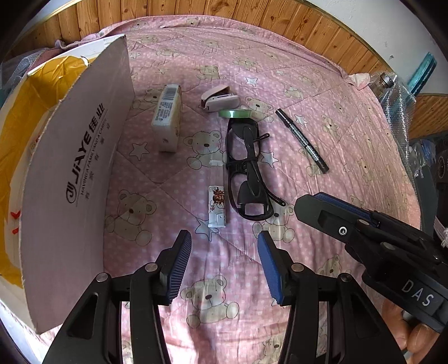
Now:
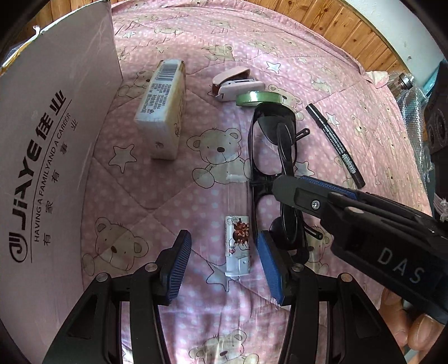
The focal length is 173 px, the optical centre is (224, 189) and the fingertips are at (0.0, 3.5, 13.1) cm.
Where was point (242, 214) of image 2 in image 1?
[219, 185]
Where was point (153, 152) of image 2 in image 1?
[161, 146]
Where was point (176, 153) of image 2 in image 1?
[176, 147]
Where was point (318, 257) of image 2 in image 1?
[283, 222]
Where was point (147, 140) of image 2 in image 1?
[157, 139]
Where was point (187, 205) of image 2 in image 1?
[183, 180]
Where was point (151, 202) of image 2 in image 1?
[159, 178]
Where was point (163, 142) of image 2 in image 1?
[168, 139]
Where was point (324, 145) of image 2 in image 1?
[290, 140]
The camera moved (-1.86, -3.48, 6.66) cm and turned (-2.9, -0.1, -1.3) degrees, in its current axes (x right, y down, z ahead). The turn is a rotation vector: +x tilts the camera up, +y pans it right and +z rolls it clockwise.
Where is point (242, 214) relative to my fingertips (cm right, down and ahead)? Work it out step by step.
In image 1: (219, 185)
Lens distortion: small
With the camera's turn undone = (219, 185) rotated by (2.9, 0.1, 1.3) degrees = (219, 176)
Parallax in y = 176 - 214 = -38 px
Pixels from centre = 176 - 189 = -13 px
Depth = (focal length * move down - pixels from centre * move ahead) / parallax = (173 * (-3.48) - (-13) * 6.66) / (-38) = (-602.04 - (-86.58)) / (-38) = -515.46 / (-38) = 13.6 cm
Right of the camera = (x - centre x) * depth / focal length = (242 - 224) * 13.6 / 173 = 1.4 cm
Down from the camera = (y - centre y) * depth / focal length = (214 - 189) * 13.6 / 173 = 2.0 cm
Offset = (right, down, depth) - fingertips = (1.4, 2.0, 13.6) - (0.0, 3.5, 13.1) = (1.4, -1.5, 0.5) cm
Between the fingers? maybe
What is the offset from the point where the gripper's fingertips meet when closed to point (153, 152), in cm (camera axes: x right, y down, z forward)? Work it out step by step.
In image 1: (161, 146)
Lens distortion: too large to triangulate
Depth: about 12.9 cm
Right of the camera: about -5.7 cm
Down from the camera: about -3.1 cm
Offset = (right, down, depth) - fingertips = (-5.7, -3.1, 12.9) - (0.0, 3.5, 13.1) = (-5.7, -6.6, -0.2) cm
Between the fingers? no
